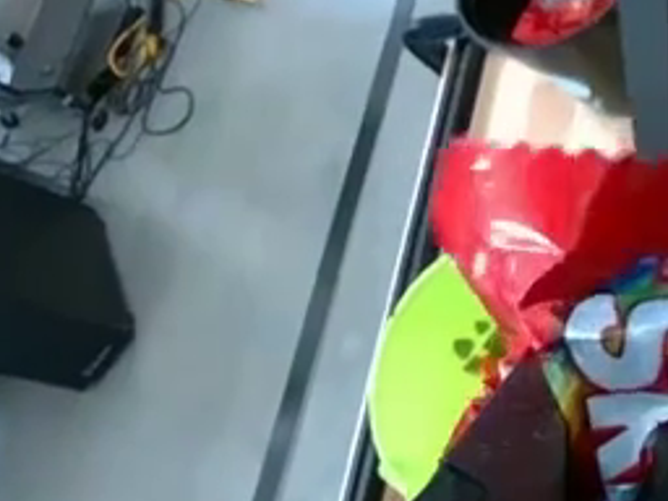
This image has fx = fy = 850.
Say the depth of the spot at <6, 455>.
~2.81 m
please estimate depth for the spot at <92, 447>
~2.52 m
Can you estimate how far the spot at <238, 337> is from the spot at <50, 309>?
~0.50 m
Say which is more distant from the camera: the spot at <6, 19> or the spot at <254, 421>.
The spot at <6, 19>
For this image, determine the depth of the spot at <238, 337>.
~2.22 m
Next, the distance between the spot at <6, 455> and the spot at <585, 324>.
~2.96 m
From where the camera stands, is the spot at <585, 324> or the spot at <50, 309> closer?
The spot at <585, 324>
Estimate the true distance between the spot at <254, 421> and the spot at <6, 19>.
~2.44 m
